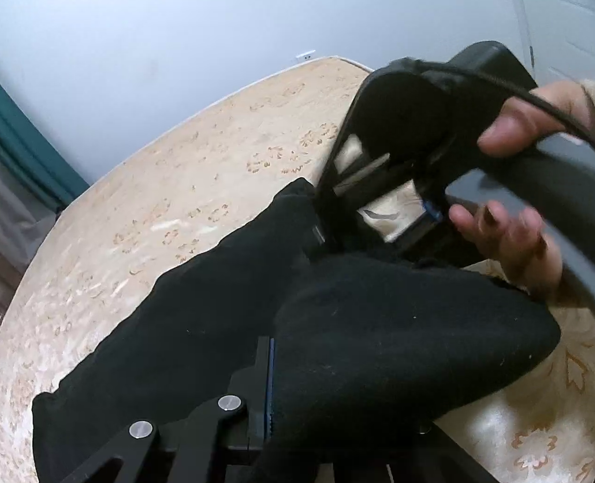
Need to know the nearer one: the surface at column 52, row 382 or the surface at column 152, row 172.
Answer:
The surface at column 52, row 382
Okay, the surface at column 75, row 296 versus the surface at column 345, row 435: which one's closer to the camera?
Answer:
The surface at column 345, row 435
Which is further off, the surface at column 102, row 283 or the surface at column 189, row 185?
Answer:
The surface at column 189, row 185
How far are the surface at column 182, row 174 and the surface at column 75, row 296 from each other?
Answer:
About 223mm
